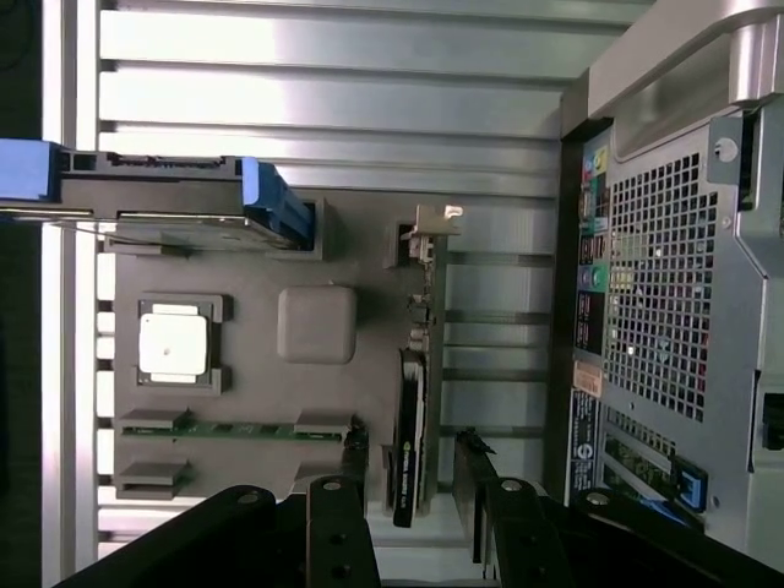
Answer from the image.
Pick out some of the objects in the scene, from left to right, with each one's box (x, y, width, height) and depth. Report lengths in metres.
1. green RAM stick: [123, 420, 220, 22]; 0.304 m
2. silver computer case: [559, 0, 225, 570]; 0.218 m

